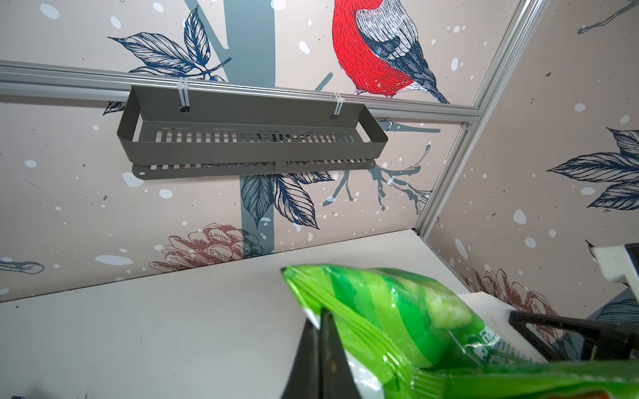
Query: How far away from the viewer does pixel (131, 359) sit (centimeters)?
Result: About 41.2 cm
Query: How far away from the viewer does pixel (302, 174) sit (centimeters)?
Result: About 58.7 cm
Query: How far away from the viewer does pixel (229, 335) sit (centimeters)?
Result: About 46.9 cm
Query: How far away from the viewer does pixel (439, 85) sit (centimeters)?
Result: About 57.8 cm
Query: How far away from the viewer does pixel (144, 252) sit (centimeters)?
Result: About 53.1 cm
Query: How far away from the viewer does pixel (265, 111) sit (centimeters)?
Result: About 41.7 cm
